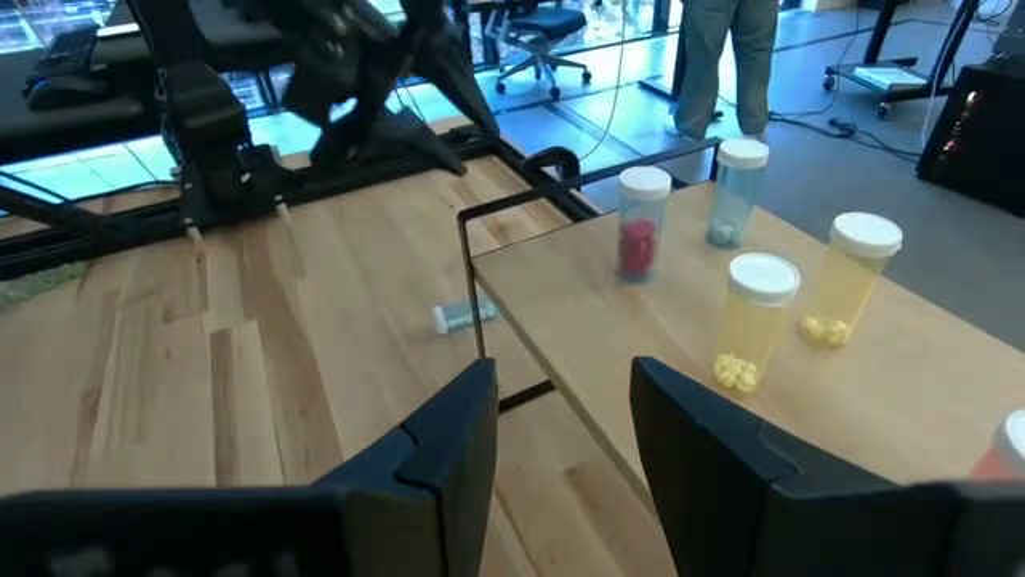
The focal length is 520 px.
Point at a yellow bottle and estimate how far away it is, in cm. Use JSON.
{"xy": [867, 238], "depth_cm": 21.7}
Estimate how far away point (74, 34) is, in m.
1.072
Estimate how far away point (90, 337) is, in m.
0.506
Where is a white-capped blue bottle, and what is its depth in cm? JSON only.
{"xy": [742, 157], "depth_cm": 28.4}
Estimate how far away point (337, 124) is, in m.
0.397
